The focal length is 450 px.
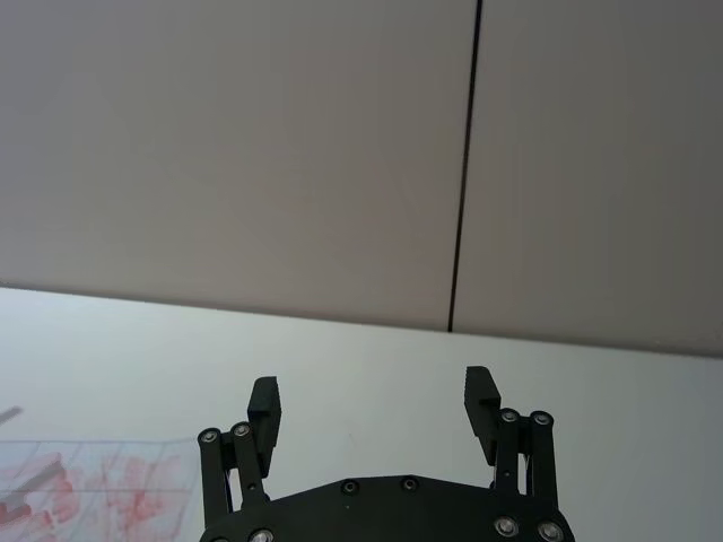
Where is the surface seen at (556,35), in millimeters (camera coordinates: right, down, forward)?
(125, -150, 280)

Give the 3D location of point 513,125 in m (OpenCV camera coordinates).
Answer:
(0.109, -0.104, 0.315)

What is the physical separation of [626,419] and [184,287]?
1.419 feet

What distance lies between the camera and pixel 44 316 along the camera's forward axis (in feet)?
1.511

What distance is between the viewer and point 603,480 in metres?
0.302

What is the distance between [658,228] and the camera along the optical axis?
32.8 centimetres

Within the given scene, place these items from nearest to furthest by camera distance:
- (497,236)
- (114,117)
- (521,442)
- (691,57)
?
1. (521,442)
2. (691,57)
3. (497,236)
4. (114,117)

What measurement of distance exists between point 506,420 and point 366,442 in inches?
8.07

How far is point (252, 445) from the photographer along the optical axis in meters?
0.143

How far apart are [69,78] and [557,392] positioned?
0.491 m

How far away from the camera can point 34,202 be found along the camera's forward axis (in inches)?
18.69

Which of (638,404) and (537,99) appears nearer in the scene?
(537,99)

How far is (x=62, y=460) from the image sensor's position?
0.327 meters

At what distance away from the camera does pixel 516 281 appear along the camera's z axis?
38.1 centimetres

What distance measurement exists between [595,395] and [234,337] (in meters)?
0.321

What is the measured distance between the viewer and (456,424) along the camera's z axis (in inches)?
13.39

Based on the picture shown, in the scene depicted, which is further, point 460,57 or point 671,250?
point 671,250

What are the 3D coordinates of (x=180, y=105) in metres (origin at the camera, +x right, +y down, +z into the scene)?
(-0.151, -0.139, 0.371)

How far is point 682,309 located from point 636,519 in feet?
0.561

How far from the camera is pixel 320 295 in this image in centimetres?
44.3

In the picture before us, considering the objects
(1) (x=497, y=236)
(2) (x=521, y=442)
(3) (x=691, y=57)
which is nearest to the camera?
(2) (x=521, y=442)

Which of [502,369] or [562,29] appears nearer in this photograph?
[562,29]

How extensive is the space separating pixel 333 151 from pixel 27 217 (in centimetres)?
37.2
